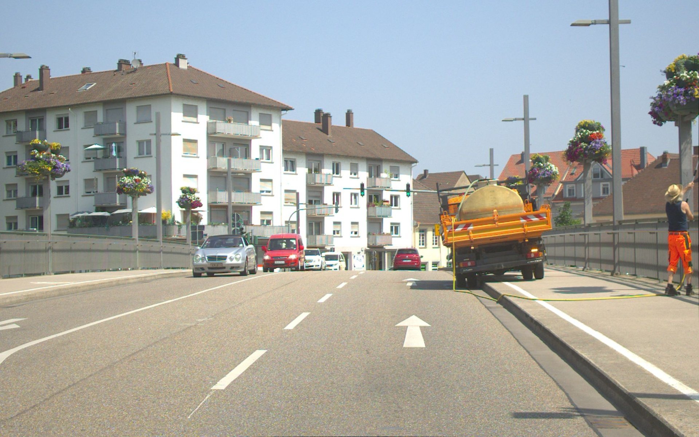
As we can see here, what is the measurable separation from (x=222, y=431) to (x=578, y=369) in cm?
499

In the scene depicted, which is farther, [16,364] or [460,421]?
[16,364]

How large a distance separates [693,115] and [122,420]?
14.7 metres

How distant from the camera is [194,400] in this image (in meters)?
10.5

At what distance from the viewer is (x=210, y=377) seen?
39.3 feet

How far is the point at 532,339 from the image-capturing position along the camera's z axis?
52.5 ft

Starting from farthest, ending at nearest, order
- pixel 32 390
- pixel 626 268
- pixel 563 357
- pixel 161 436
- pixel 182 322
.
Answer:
pixel 626 268 > pixel 182 322 > pixel 563 357 > pixel 32 390 > pixel 161 436

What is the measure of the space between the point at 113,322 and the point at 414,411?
9796 millimetres

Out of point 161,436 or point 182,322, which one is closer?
point 161,436

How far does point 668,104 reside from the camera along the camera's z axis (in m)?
22.6

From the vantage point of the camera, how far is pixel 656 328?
15353 millimetres

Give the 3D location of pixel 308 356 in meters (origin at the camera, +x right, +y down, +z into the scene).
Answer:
(-0.44, 1.57, 13.89)

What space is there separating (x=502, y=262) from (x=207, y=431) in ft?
64.0

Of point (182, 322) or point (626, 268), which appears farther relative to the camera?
point (626, 268)

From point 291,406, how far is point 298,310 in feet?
35.5

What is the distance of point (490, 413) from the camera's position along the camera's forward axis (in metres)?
9.84

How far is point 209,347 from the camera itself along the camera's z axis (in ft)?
48.4

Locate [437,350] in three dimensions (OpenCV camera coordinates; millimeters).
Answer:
(1049, 1582, 14554)

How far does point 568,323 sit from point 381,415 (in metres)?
7.33

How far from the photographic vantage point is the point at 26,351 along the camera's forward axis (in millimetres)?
14749

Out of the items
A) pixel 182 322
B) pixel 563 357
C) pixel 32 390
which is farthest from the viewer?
pixel 182 322

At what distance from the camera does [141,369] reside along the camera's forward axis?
1249 centimetres

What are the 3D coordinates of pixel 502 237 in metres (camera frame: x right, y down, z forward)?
(3.44, 0.51, 27.70)
